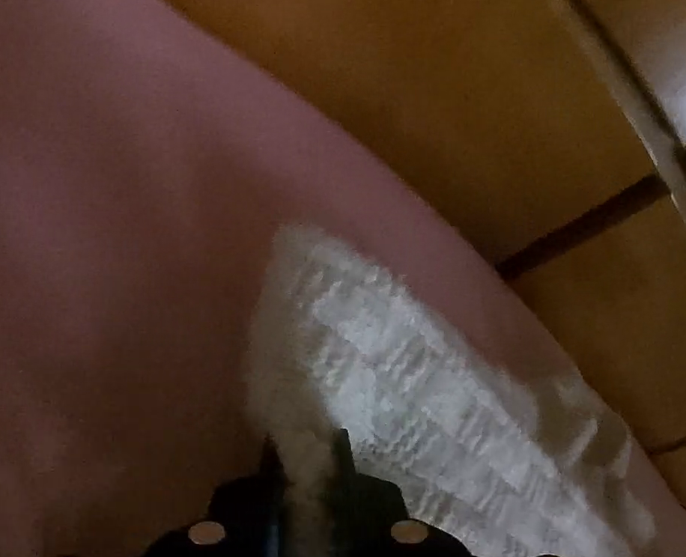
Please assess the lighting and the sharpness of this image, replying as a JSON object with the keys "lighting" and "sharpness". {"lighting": "dim", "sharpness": "somewhat blurry"}
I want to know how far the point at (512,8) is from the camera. 23.1cm.
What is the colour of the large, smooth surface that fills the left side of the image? The large, smooth surface is a dusky pink.
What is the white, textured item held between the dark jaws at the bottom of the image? It appears to be a piece of textured white cloth, such as a towel.
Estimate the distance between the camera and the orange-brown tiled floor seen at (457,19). The depth is 24.6cm.
